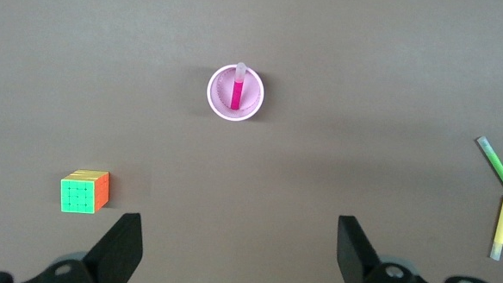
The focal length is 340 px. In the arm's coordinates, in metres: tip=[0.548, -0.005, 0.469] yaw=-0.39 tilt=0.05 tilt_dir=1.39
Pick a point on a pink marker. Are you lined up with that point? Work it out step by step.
Pink marker: at (239, 70)
Going straight down, the gripper lands at: (258, 131)
Offset right in the image: about -0.025 m
Offset up in the image: about 0.108 m
Image right, in the arm's axes = (cos(yaw), sin(yaw)) = (cos(-0.39), sin(-0.39)) = (0.925, -0.380)
Image up, in the arm's axes = (-sin(yaw), cos(yaw)) = (0.380, 0.925)
Move = offset right * image right + offset up * image up = -0.025 * (0.925, -0.380) + 0.108 * (0.380, 0.925) = (0.018, 0.109) m
New position = tip + move = (0.548, -0.005) + (0.018, 0.109) = (0.566, 0.104) m
Length of the move = sqrt(0.018^2 + 0.109^2) = 0.110 m
Lined up (within 0.02 m)? 0.110 >= 0.02, so no
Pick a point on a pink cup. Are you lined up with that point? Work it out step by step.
Pink cup: at (215, 94)
Going straight down, the gripper lands at: (258, 131)
Offset right in the image: about -0.072 m
Offset up in the image: about 0.071 m
Image right, in the arm's axes = (cos(yaw), sin(yaw)) = (cos(-0.39), sin(-0.39)) = (0.925, -0.380)
Image up, in the arm's axes = (-sin(yaw), cos(yaw)) = (0.380, 0.925)
Move = offset right * image right + offset up * image up = -0.072 * (0.925, -0.380) + 0.071 * (0.380, 0.925) = (-0.040, 0.093) m
New position = tip + move = (0.548, -0.005) + (-0.040, 0.093) = (0.508, 0.088) m
Length of the move = sqrt((-0.040)^2 + 0.093^2) = 0.101 m
Lined up (within 0.02 m)? 0.101 >= 0.02, so no
